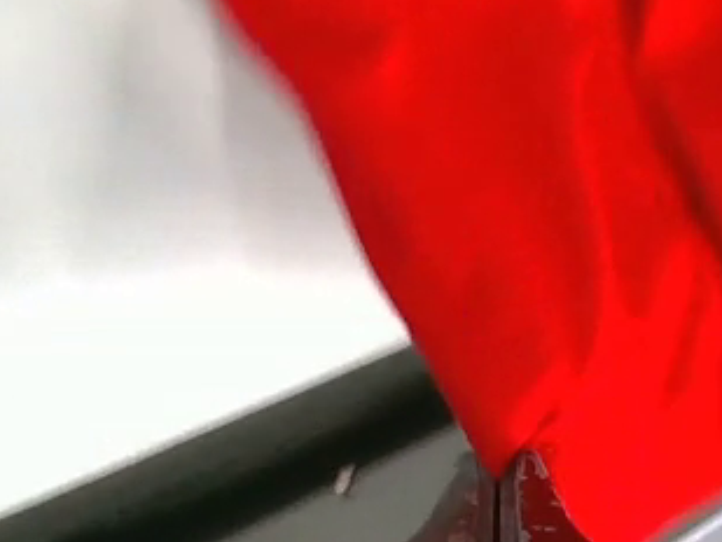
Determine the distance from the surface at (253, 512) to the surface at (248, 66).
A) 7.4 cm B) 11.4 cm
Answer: B
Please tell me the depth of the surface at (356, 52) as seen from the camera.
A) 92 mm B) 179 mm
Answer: B
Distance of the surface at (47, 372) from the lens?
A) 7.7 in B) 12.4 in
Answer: A
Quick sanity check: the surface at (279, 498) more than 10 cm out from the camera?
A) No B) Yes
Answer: B
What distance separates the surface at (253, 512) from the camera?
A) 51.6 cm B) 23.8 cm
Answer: B
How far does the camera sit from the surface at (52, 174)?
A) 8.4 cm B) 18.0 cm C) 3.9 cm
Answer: B
